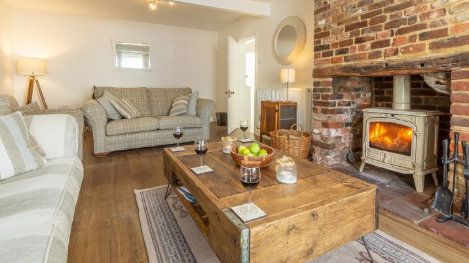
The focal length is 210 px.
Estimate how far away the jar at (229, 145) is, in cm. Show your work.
Edge pixels: (229, 135), (229, 153)
Physical size ≈ 13.9 cm
Size in pixels = 153 − 135 = 18 px
Depth = focal length × physical size ÷ size in pixels = 210 × 13.9 ÷ 18 = 162.2 cm
